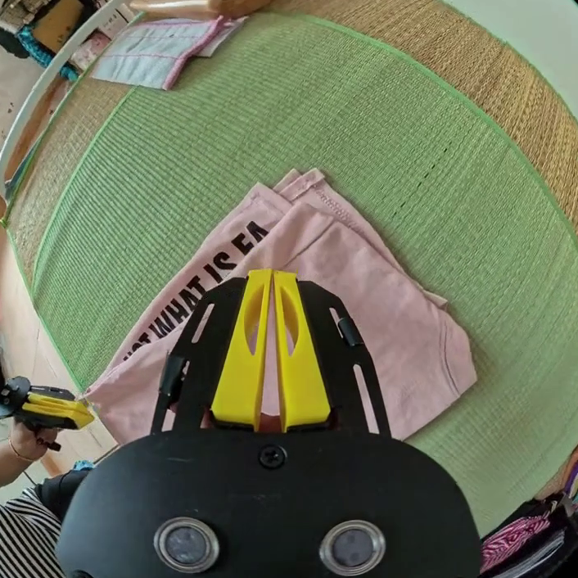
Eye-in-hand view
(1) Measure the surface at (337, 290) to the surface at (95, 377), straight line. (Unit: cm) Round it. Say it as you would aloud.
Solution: thirty-eight centimetres
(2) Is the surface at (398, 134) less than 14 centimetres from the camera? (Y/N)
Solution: N
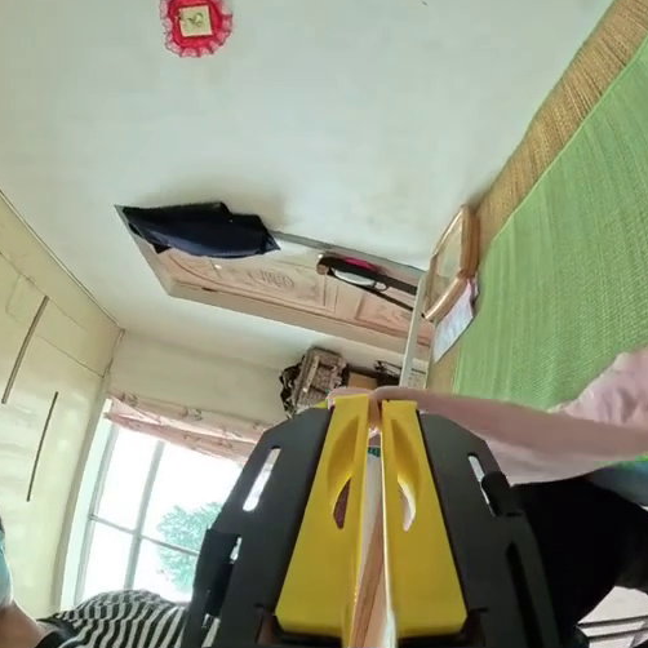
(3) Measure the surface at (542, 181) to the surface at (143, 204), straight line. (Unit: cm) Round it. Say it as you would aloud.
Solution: one hundred sixty-eight centimetres
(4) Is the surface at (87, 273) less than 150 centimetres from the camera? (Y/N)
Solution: N
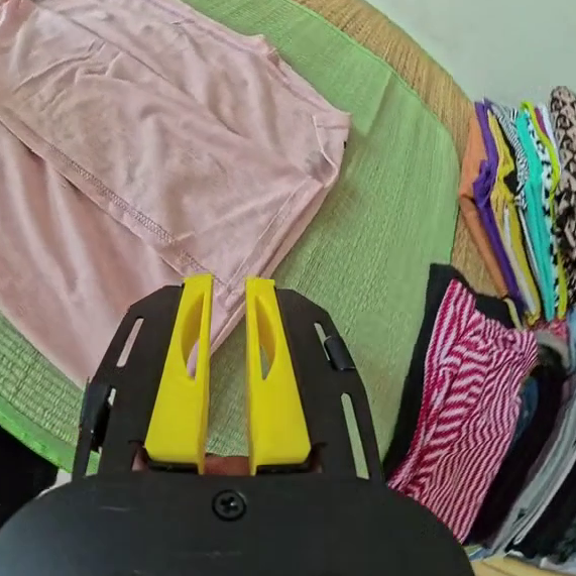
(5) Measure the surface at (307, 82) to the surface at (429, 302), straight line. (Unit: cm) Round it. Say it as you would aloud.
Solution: thirty-three centimetres
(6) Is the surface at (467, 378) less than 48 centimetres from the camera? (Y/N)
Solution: Y
